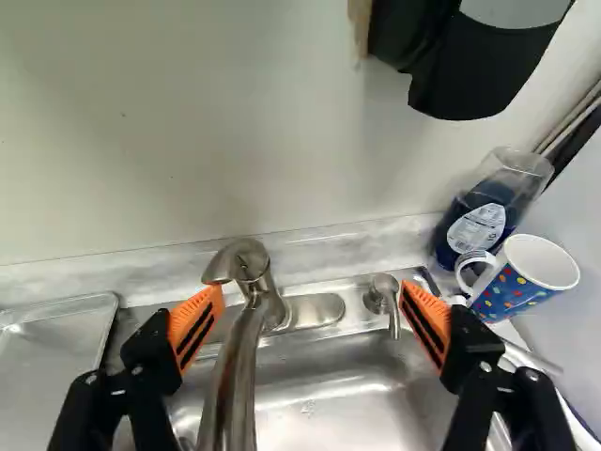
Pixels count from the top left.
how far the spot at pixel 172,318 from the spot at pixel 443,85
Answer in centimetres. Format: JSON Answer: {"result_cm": 24.0}
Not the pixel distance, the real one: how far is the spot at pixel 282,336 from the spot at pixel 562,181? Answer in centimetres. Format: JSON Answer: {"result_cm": 45.8}
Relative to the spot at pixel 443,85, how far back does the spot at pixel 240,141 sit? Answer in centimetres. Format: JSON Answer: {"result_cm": 10.0}
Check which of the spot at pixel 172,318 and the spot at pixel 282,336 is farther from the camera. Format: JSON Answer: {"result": "spot at pixel 282,336"}
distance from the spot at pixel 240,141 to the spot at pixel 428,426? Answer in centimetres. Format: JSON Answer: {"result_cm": 55.1}
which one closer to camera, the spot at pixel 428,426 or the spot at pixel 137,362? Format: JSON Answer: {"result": "spot at pixel 137,362"}
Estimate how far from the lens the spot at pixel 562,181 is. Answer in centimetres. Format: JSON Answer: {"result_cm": 29.2}
